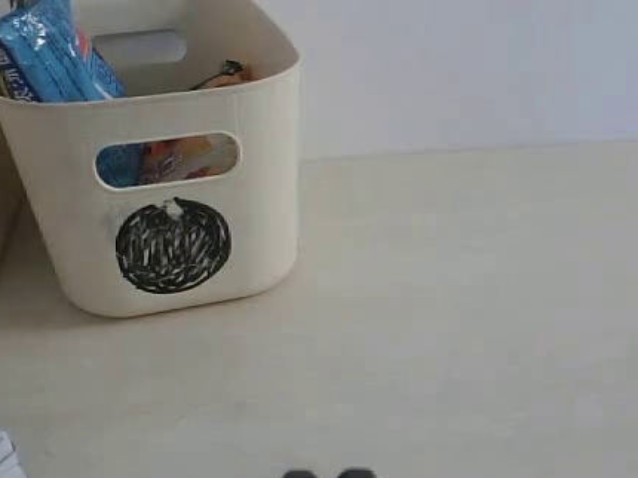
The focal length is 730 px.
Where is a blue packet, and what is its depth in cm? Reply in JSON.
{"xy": [46, 60], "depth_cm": 41.9}
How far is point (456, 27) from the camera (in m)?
0.607
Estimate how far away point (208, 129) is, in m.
0.398
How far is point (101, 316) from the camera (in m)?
0.470
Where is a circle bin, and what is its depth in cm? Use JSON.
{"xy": [214, 238], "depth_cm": 44.3}
